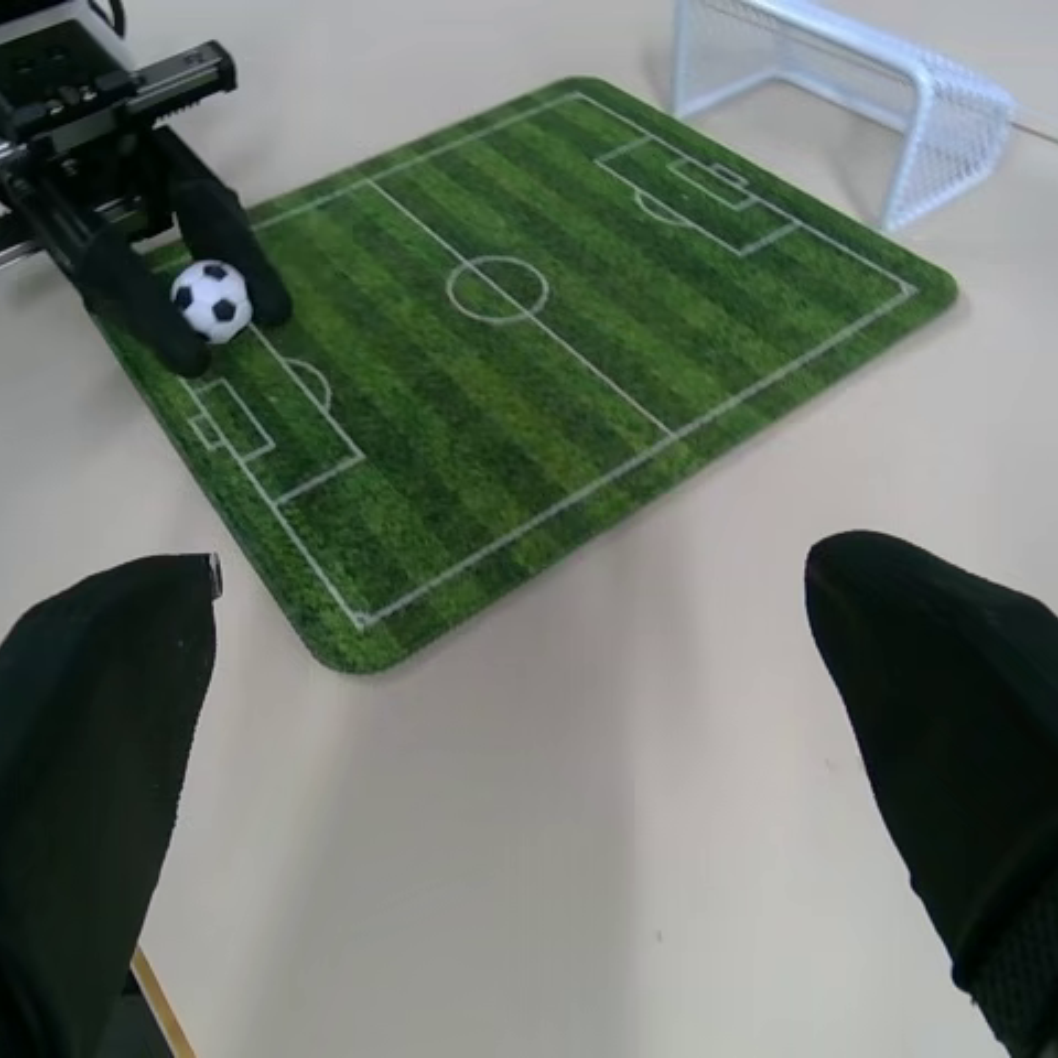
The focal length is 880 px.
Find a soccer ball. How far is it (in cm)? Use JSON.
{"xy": [208, 292], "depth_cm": 24.2}
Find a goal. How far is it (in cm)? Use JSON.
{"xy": [966, 133], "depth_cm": 28.9}
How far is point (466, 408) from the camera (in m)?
0.26
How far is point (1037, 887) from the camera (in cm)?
6.5
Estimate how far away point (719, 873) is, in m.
0.17
